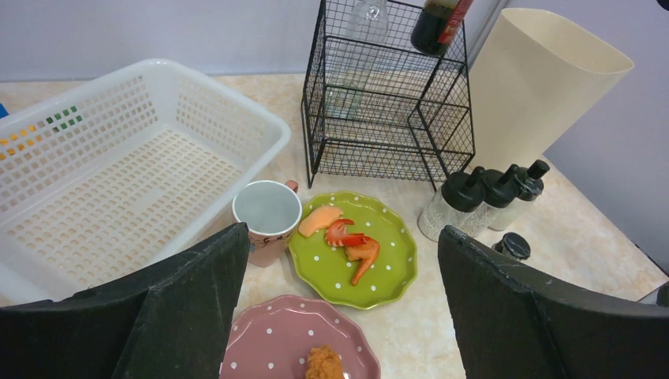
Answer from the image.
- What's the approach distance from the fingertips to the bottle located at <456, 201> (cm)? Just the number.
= 22.7
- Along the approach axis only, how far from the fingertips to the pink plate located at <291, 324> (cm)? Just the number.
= 6.1
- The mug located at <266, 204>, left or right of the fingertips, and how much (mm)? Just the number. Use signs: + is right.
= -98
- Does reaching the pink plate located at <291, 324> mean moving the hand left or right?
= left
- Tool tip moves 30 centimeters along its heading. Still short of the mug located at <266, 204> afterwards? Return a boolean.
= false
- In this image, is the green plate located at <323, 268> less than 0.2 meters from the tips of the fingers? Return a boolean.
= false
